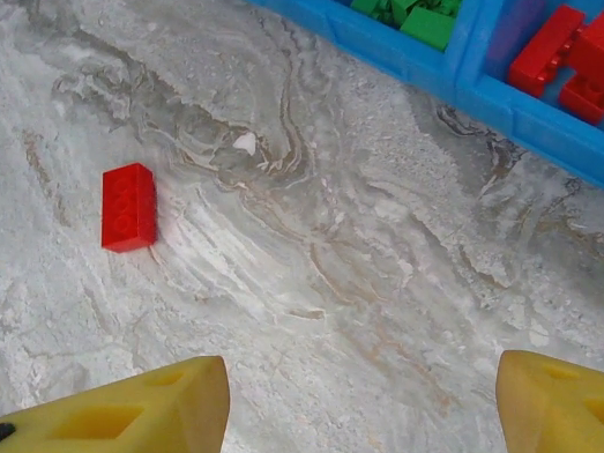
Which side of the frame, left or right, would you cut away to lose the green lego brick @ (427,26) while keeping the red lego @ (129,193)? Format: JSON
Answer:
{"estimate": "right"}
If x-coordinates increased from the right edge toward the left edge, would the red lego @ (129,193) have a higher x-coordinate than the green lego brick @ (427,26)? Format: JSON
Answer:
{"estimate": "yes"}
